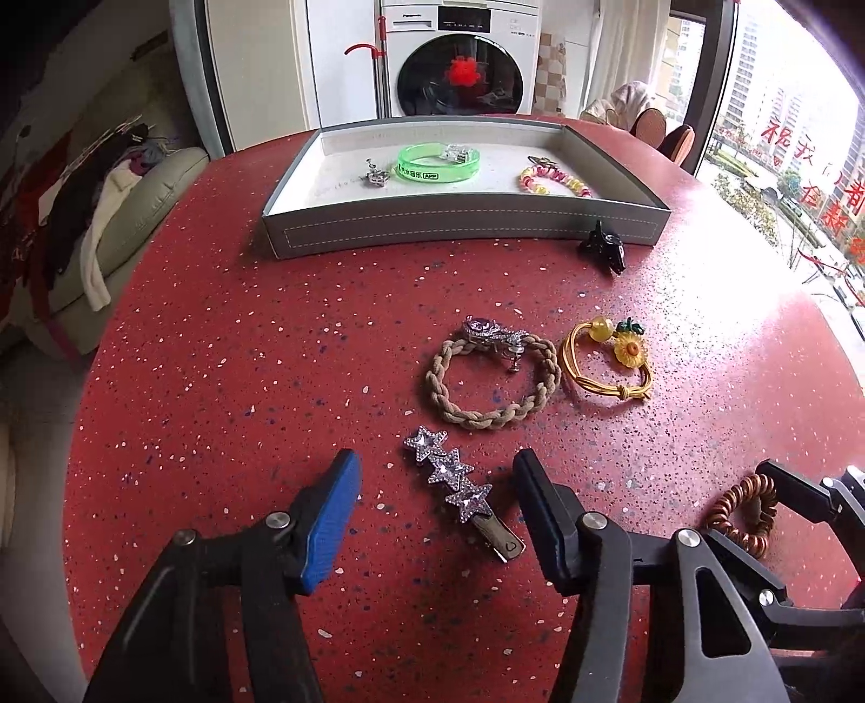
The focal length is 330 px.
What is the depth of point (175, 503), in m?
0.111
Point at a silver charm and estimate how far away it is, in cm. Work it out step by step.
Pixel: (481, 330)
Edges: (464, 334), (523, 352)
Apparent size = √((523 - 464)² + (352 - 334)²) = 62 px
Real size ≈ 2.7 cm
Distance from the camera = focal length × real size / apparent size = 330 × 2.7 / 62 = 14.4 cm
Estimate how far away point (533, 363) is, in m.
0.152
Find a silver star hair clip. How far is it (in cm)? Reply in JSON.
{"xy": [470, 496], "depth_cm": 11.0}
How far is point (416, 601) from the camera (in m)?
0.097
